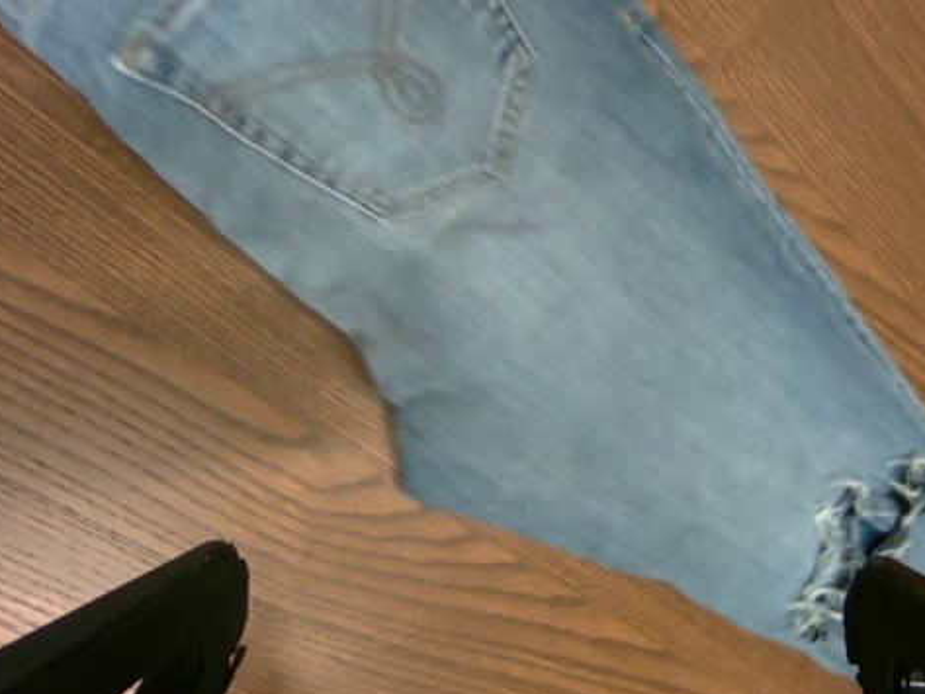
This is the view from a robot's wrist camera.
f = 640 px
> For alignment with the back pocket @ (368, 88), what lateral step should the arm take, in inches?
Looks like 3.2 inches to the left.
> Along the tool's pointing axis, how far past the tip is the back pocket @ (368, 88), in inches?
Estimated 9.3 inches.
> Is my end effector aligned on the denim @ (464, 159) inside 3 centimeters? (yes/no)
No.
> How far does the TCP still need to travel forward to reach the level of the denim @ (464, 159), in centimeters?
24.4 centimeters more.
